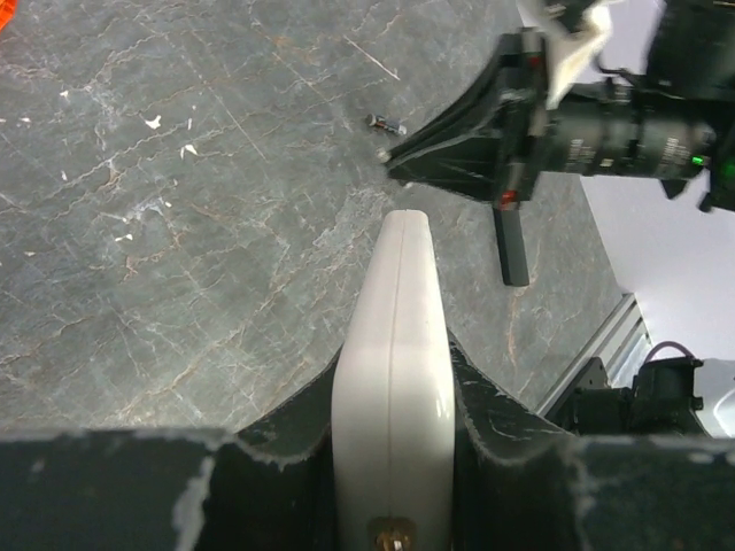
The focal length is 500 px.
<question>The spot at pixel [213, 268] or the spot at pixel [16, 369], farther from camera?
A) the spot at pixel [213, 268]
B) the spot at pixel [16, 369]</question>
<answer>A</answer>
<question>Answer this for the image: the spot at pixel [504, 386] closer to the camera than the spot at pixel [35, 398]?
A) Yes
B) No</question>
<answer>B</answer>
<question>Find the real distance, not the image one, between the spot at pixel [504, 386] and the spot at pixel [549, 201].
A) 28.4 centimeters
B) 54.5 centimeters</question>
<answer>A</answer>
